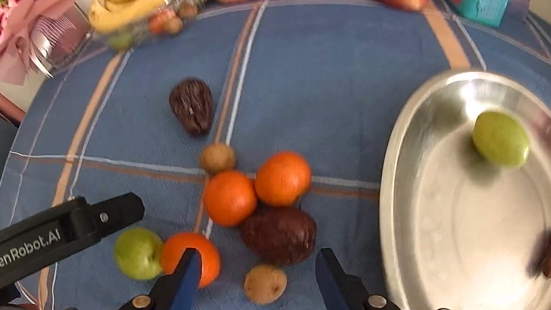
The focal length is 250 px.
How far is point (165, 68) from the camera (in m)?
0.25
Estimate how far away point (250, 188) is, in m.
0.15
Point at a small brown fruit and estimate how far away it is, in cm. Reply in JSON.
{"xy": [264, 284], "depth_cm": 13.8}
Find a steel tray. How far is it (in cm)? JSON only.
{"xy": [440, 276], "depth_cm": 12.0}
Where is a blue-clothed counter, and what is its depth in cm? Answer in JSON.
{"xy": [298, 44], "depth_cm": 20.4}
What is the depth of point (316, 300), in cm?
14.2
